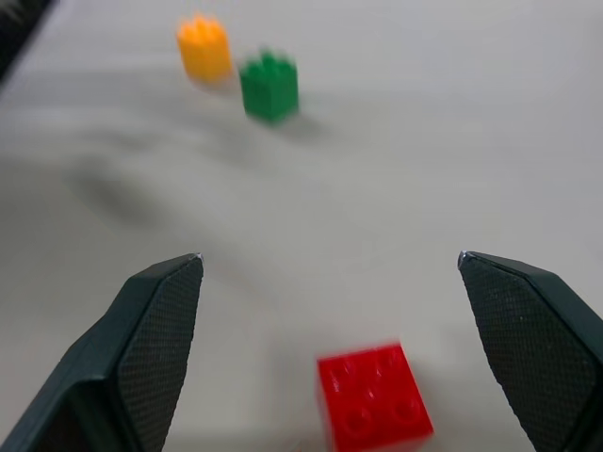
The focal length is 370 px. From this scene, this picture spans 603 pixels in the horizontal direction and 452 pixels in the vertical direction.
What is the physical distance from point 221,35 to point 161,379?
30.0 centimetres

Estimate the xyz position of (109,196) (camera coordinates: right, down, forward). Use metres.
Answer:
(-0.115, -0.018, 0.228)

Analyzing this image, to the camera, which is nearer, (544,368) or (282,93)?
(544,368)

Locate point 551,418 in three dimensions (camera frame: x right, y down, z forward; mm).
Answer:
(46, 35, 68)

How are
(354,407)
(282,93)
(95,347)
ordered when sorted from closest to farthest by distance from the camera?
(95,347), (354,407), (282,93)

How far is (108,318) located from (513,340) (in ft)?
0.265

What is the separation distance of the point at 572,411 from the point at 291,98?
0.831 ft

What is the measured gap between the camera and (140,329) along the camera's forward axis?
6.5 centimetres

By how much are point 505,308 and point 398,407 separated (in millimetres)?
58

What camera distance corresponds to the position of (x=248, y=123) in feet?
0.922

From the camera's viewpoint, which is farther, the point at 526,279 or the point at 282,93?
the point at 282,93

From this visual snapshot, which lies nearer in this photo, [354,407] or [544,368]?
[544,368]

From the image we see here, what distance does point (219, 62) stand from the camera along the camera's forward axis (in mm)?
313

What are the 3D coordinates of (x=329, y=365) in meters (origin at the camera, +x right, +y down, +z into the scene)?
(0.011, 0.049, 0.131)

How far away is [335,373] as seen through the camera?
129mm

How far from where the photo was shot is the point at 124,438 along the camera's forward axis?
61mm

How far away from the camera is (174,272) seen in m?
0.081

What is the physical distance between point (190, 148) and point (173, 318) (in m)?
0.202

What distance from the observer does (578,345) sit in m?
0.061

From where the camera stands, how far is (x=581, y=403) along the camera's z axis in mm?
61

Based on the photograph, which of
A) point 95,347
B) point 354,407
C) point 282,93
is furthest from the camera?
point 282,93

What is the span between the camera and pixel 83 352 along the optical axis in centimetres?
6.1

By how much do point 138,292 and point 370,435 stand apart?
87 mm
